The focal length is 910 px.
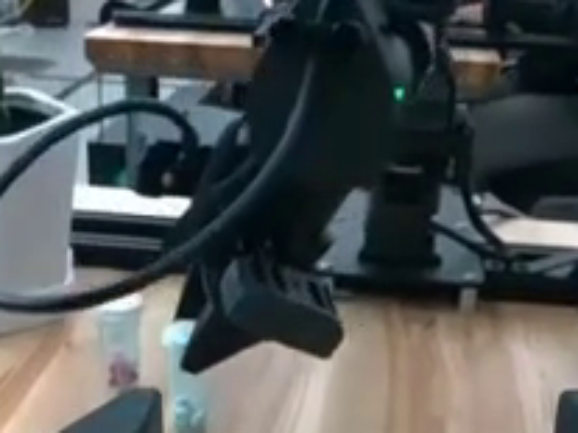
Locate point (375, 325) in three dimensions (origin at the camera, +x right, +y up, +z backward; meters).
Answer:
(0.063, -0.080, -0.657)

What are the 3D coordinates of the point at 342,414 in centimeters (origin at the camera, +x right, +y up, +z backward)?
(3.2, -12.1, -54.5)

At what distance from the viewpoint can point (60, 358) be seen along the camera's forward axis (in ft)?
1.953

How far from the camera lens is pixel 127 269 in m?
0.732

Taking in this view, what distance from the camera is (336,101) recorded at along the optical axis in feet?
1.352

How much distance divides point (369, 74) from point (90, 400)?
27.4cm

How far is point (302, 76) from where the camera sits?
0.412 meters

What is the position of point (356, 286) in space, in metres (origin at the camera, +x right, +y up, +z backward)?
(0.052, -0.055, -0.700)

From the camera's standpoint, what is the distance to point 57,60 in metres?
4.577

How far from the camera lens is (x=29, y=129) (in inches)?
23.12

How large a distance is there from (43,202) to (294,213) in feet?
0.796

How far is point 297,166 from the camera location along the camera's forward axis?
422 millimetres

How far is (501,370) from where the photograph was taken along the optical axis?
601 mm

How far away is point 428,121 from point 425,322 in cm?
14.7

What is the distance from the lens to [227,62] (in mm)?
1725

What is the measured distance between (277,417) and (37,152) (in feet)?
0.725
